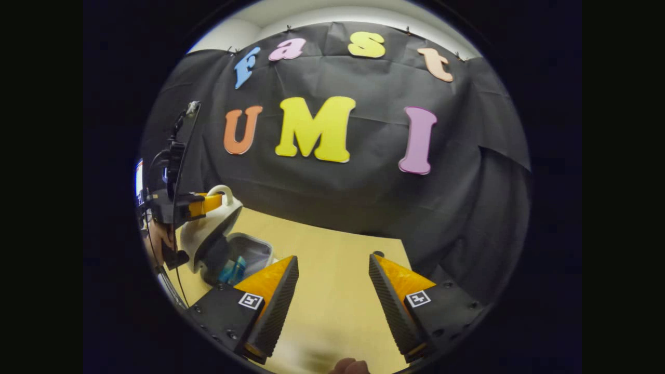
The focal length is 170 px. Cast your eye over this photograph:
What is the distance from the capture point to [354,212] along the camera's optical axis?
2.684 feet

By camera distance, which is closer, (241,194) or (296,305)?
(296,305)

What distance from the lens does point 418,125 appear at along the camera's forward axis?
0.612 m

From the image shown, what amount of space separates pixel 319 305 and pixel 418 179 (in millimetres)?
702

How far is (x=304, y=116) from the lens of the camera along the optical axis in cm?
68.3

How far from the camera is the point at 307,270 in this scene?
56.1 cm

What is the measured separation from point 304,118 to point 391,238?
79.2cm

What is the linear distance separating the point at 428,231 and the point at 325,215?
1.830 feet

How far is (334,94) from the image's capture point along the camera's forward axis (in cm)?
63.0

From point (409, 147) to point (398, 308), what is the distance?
0.745 meters

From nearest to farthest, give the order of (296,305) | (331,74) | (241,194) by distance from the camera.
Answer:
1. (296,305)
2. (331,74)
3. (241,194)

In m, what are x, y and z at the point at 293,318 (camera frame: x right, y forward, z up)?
(-0.100, 0.359, -0.363)

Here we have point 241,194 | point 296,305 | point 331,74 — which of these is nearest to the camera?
point 296,305

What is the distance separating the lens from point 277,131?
0.714 metres

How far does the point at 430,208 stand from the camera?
744mm

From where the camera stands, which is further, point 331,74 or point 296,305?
point 331,74

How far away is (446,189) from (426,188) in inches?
4.63

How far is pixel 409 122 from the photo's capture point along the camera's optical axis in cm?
62.2

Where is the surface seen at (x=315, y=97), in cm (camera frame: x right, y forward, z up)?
(-6.5, 64.5, 55.1)

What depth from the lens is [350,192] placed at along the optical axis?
0.783 meters

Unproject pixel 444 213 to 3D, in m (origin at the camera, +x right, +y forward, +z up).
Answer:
(0.594, 0.743, -0.059)

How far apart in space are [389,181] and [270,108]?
684mm
